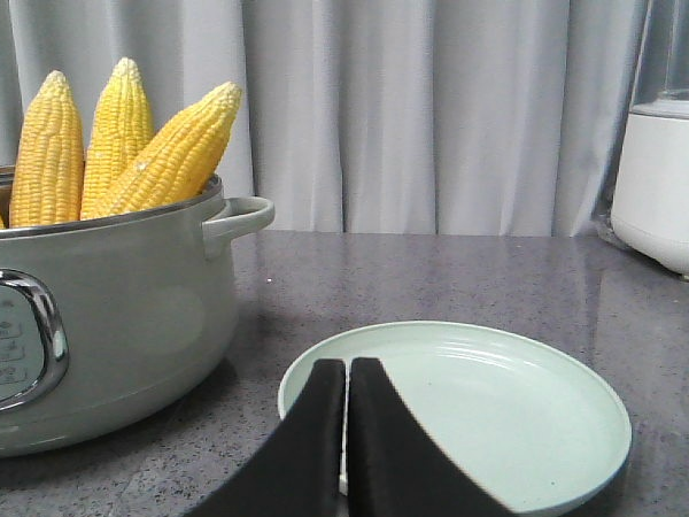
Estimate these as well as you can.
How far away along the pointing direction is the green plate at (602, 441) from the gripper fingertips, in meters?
0.146 m
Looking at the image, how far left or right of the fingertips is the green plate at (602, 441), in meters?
0.135 m to the right
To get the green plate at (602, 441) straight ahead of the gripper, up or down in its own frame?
down
